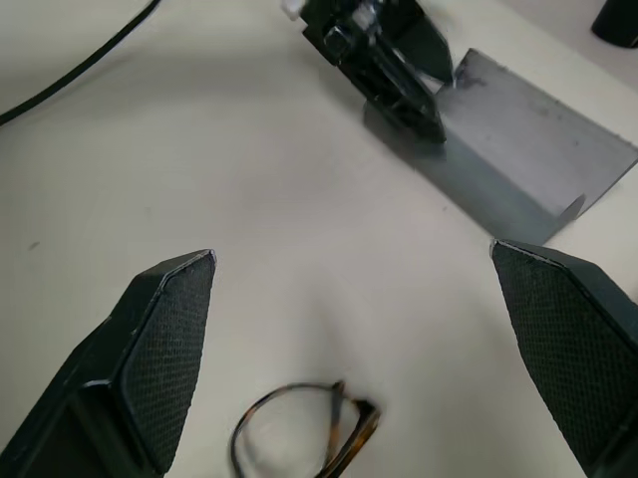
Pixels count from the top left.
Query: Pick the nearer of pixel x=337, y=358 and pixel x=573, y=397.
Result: Pixel x=573, y=397 sits closer.
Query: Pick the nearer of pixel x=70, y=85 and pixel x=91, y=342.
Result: Pixel x=91, y=342 sits closer.
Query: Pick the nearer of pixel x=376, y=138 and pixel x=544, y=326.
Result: Pixel x=544, y=326 sits closer.
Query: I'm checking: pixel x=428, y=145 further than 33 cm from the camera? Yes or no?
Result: No
